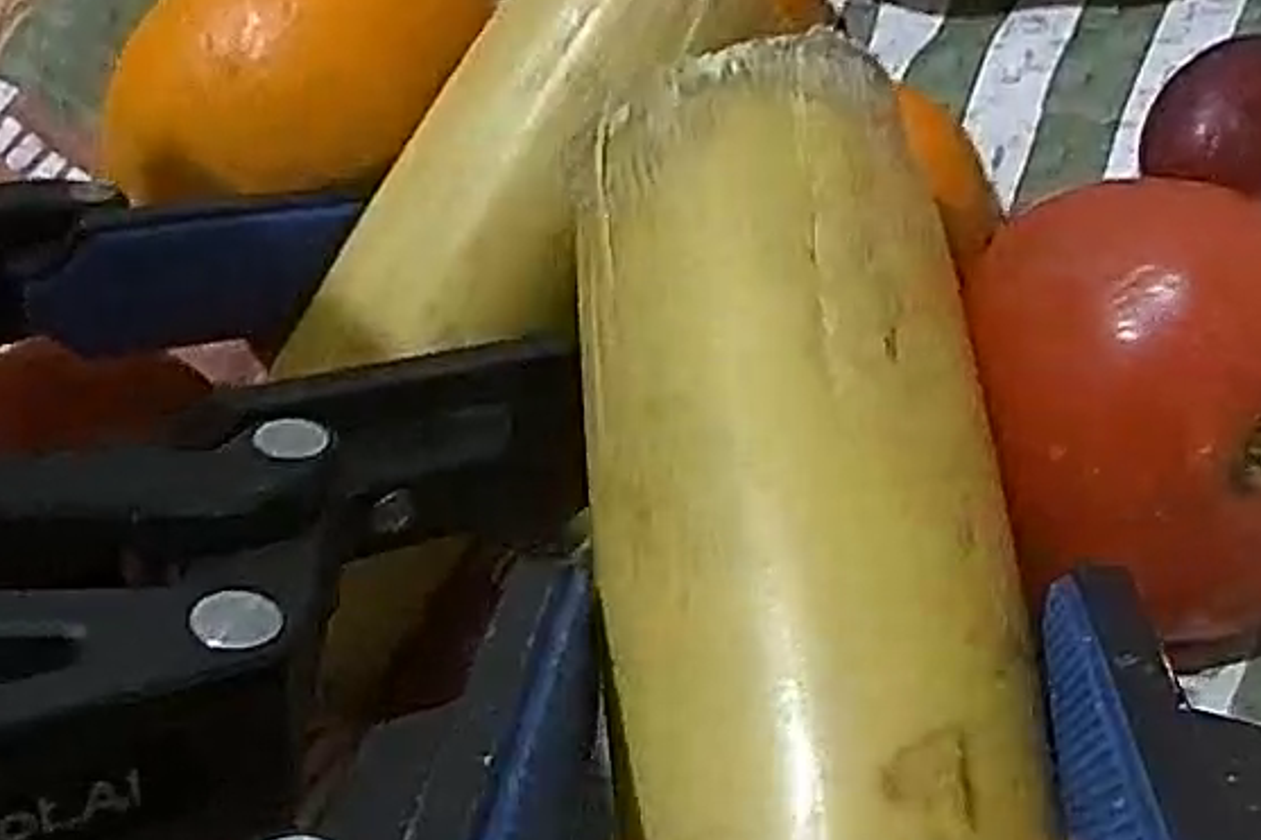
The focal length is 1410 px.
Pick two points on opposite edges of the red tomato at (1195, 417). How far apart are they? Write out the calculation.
True span ≈ 4.6 cm
Edge pixels: (1145, 181), (1242, 638)
Apparent span = √((1242 − 1145)² + (638 − 181)²) = 467 px
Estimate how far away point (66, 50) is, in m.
0.272
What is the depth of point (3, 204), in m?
0.152
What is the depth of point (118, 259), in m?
0.157
